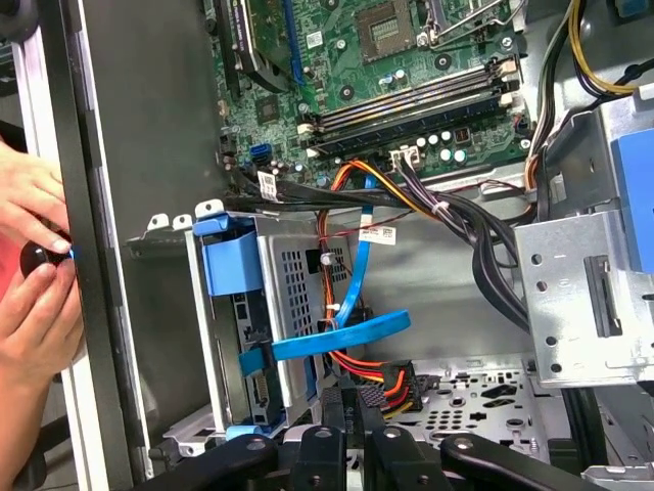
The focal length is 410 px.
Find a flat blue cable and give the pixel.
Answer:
(337, 336)

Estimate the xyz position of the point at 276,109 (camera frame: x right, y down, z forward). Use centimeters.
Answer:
(-4.1, -12.0, 34.7)

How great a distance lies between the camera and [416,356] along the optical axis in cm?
33.0

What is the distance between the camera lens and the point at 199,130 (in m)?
0.335

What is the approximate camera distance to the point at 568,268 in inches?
5.69

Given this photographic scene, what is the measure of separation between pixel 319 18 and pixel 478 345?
0.292 m

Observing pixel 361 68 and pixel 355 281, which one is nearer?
pixel 355 281

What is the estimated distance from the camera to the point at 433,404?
10.13 inches

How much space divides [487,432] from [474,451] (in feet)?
0.421

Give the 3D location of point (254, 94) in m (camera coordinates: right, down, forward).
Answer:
(-0.061, -0.137, 0.356)

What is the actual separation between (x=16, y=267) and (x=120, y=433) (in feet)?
1.126

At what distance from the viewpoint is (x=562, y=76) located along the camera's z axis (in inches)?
10.74

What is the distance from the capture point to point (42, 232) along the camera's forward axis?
15.96 inches

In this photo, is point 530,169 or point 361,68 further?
point 361,68

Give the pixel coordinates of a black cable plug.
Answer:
(390, 382)

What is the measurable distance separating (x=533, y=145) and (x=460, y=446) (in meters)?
0.230

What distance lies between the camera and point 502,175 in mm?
292

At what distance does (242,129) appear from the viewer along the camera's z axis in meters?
0.360

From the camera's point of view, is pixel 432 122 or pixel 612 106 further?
pixel 432 122
